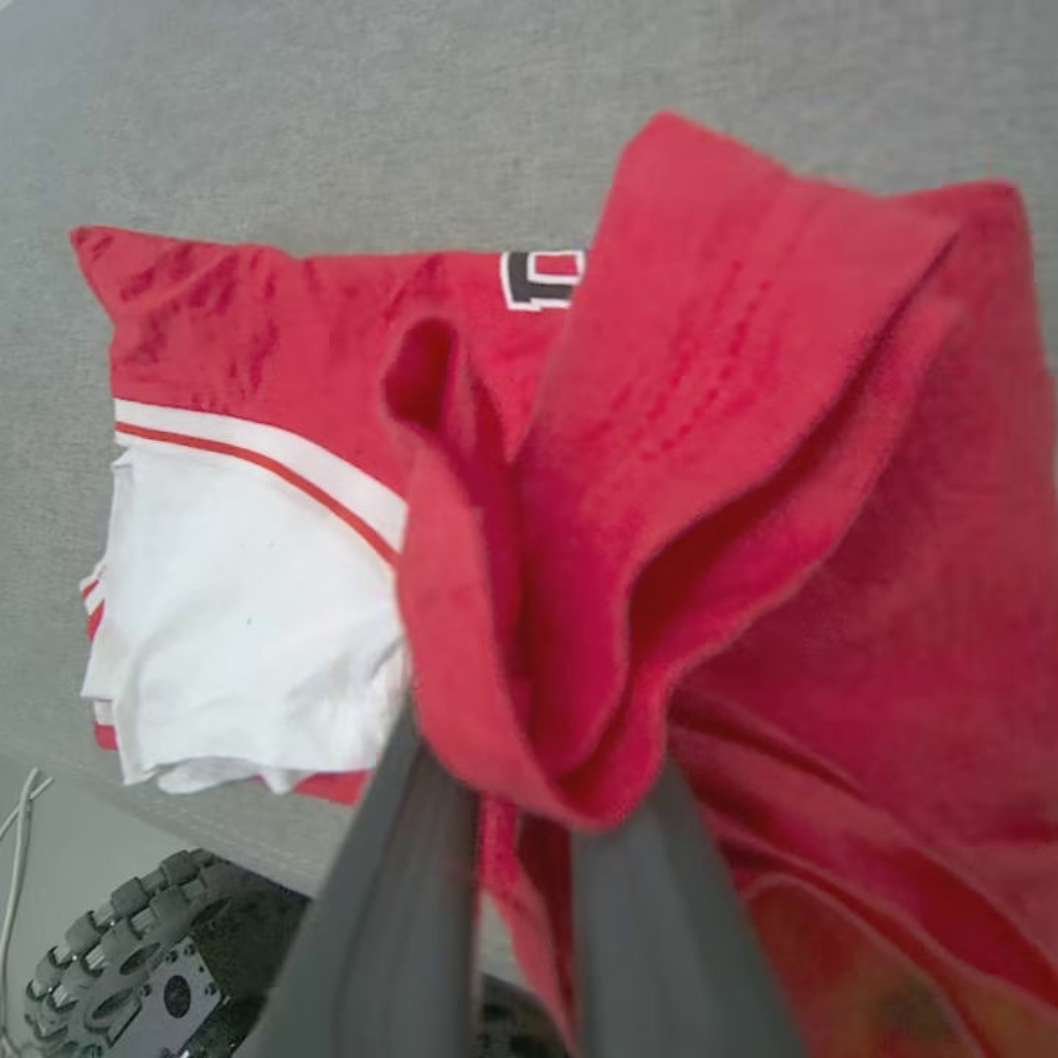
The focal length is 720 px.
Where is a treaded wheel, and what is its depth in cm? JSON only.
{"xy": [128, 955], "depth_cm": 48.7}
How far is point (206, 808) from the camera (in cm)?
23.8
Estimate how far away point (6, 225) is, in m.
0.368
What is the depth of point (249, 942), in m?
0.488
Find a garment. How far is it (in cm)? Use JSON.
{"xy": [253, 588], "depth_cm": 22.0}
